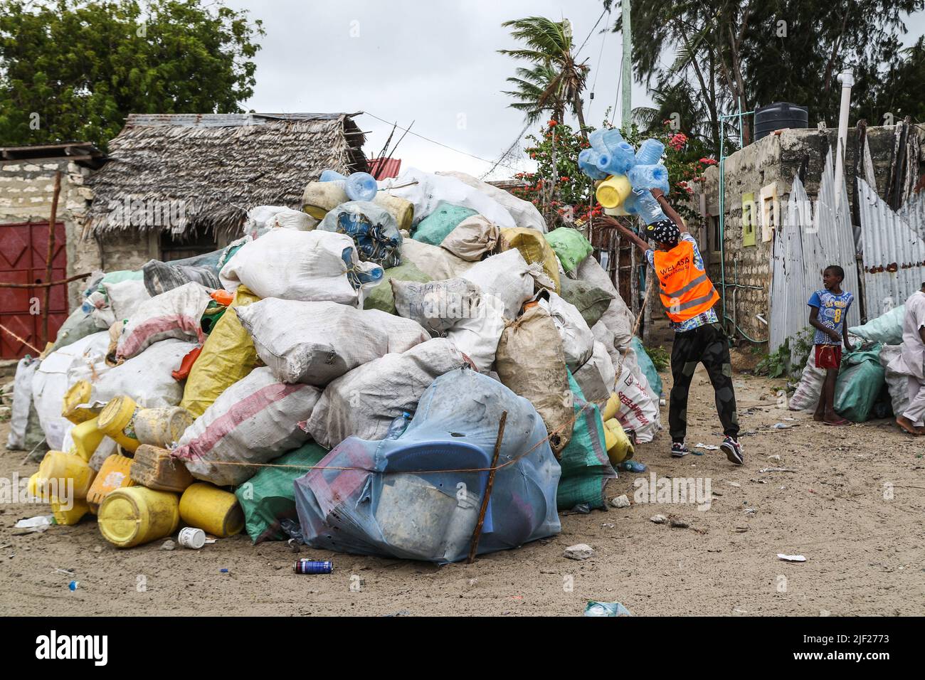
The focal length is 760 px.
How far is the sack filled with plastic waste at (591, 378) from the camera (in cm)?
441.4
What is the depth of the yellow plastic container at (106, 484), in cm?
352.0
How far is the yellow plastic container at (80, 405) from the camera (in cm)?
387.7
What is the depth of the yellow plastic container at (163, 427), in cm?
350.8
